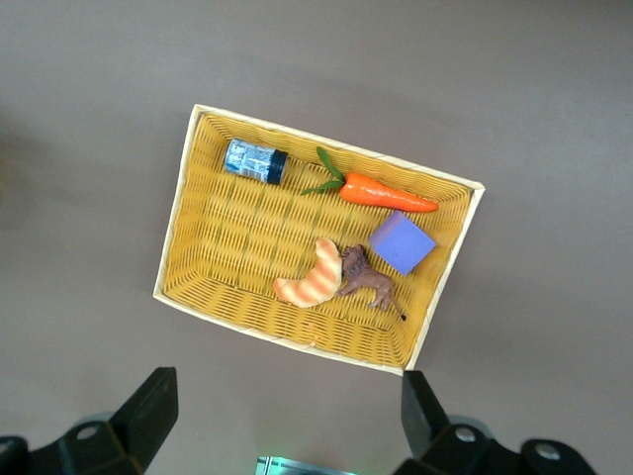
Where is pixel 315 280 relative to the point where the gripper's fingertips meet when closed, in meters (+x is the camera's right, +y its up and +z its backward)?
(0.005, -0.001, -0.394)

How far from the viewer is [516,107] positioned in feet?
1.73

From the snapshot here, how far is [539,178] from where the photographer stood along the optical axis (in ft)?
1.78

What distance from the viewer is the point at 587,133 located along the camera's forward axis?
52.8 centimetres

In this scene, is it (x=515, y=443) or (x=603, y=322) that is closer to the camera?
(x=603, y=322)

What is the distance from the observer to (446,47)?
0.52m

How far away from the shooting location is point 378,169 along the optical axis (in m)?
0.51

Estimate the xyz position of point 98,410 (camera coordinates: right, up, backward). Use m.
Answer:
(-0.381, -0.296, -0.654)

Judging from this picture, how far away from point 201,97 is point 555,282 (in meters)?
0.59

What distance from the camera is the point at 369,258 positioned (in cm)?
56.9

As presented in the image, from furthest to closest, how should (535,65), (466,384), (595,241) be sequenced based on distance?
(466,384) → (595,241) → (535,65)

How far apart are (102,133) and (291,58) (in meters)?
0.30

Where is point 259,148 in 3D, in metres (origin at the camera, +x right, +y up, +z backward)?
(-0.079, 0.120, -0.510)

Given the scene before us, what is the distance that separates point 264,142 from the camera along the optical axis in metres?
0.53

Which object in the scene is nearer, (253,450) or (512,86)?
(512,86)

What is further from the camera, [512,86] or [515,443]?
[515,443]

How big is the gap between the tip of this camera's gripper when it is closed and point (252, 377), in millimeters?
503

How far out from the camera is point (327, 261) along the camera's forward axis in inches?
21.69

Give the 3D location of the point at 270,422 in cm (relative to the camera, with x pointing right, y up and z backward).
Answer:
(-8.2, -30.9, -64.3)

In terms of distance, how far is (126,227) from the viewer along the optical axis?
0.59m

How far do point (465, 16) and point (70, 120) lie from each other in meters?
0.58

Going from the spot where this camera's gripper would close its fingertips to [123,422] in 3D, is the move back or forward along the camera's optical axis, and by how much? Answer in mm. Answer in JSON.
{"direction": "back", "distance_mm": 51}

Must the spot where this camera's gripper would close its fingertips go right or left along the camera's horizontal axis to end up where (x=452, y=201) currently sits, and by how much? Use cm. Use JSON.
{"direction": "right", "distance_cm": 19.5}

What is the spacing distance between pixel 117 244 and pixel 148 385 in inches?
20.93

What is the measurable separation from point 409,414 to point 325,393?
1.734 feet

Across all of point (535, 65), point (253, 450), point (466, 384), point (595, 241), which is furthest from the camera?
point (253, 450)

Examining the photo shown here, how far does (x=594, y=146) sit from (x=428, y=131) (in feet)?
0.77
